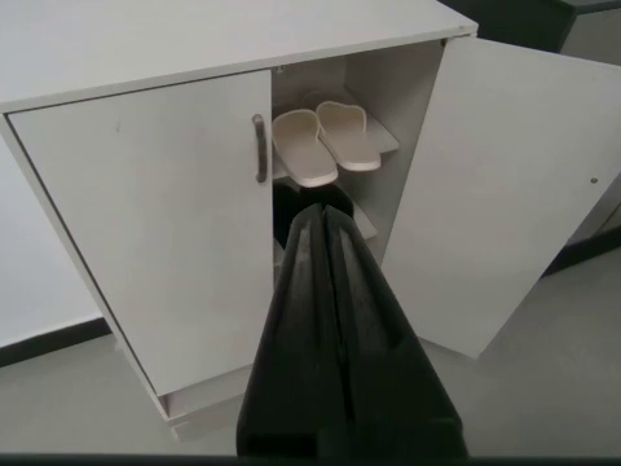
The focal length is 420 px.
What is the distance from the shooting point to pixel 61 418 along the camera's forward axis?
864mm

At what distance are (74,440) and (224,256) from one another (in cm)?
60.3

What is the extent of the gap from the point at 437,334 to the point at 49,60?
2.593ft

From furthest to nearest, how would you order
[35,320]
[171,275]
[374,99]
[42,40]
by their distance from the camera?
[35,320]
[374,99]
[171,275]
[42,40]

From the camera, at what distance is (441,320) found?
2.727 feet

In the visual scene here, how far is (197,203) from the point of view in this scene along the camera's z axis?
0.483 metres

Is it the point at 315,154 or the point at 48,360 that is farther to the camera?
the point at 48,360

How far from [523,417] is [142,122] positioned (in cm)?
99.6

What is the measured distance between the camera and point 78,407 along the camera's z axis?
2.892 ft

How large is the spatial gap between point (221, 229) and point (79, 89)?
9.30 inches

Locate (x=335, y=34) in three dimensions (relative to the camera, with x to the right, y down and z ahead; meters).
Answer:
(0.025, -0.202, 0.435)

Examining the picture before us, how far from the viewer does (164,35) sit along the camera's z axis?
405 mm

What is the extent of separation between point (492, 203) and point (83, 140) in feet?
1.722

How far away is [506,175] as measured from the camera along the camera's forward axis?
1.908ft

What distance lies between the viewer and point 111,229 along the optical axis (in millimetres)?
453

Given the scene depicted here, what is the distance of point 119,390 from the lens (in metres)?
0.913

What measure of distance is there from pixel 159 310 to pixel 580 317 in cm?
107.5

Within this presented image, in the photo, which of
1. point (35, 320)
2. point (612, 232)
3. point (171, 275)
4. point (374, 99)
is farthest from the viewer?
point (612, 232)

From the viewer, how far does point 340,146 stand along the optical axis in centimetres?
62.3

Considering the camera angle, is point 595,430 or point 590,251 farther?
point 590,251

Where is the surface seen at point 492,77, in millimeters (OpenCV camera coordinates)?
(210, -180, 502)

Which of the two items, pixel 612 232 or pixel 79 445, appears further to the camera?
pixel 612 232

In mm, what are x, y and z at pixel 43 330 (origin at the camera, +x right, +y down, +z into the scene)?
(-590, 216, 903)
